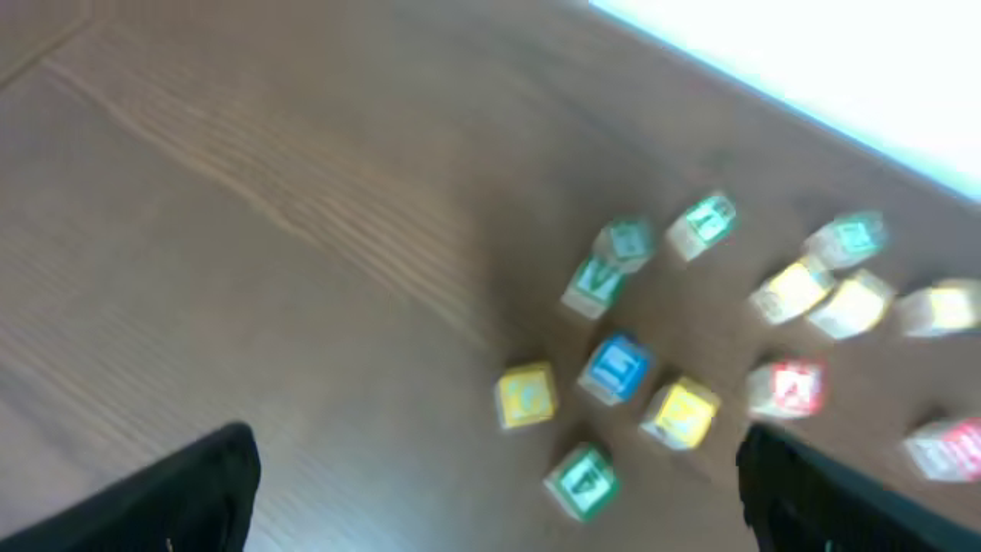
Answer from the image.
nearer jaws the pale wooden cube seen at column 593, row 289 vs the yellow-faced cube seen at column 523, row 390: yellow-faced cube
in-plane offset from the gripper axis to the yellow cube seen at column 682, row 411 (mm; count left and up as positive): [-122, -147]
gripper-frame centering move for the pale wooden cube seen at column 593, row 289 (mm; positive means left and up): [-69, -88]
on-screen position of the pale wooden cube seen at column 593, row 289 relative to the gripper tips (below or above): above
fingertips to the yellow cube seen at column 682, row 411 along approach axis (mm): 179
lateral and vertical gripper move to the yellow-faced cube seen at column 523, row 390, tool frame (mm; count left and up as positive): [-19, -132]
